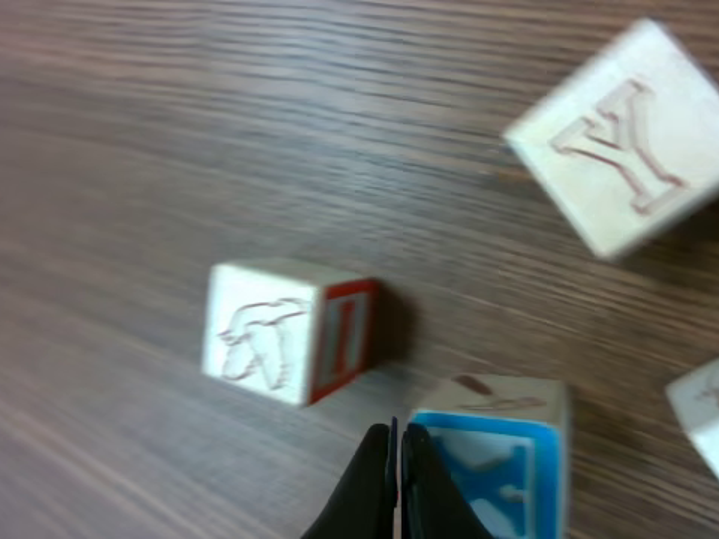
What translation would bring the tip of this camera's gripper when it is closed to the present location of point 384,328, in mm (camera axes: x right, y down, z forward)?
(0, -18, 42)

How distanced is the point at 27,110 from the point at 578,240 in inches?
8.27

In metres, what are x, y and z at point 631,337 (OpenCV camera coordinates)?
(0.063, 0.016, 0.108)

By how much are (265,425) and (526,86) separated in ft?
0.412

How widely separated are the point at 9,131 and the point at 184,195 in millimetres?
96

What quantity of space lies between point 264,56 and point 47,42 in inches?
4.00

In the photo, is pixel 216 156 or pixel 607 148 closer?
pixel 607 148

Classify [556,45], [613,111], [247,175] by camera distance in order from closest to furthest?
[613,111]
[556,45]
[247,175]

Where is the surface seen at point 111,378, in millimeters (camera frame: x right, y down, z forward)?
(-92, 41, 189)

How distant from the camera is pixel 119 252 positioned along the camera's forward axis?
7.18 inches

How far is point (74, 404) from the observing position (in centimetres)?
20.0

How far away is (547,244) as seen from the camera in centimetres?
11.6

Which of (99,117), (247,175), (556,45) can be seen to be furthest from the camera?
(99,117)

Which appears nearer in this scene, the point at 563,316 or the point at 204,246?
the point at 563,316

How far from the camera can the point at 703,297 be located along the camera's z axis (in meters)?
0.101

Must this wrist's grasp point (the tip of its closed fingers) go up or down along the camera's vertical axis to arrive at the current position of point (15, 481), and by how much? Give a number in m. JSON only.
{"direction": "down", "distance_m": 0.057}

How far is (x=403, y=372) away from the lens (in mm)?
135

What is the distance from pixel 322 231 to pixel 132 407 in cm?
10.4

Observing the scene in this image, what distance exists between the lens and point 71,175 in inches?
7.52

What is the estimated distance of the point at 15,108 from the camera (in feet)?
0.667

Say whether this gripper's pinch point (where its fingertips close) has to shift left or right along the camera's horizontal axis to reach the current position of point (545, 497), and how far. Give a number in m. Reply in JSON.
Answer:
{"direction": "right", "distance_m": 0.027}

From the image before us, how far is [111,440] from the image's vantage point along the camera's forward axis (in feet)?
0.627

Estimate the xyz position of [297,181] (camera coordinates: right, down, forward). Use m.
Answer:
(-0.018, -0.026, 0.146)

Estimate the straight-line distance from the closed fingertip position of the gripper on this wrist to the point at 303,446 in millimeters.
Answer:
66

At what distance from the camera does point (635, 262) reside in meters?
0.107

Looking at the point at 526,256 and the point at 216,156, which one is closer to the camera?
the point at 526,256

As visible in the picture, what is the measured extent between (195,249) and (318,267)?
0.050 metres
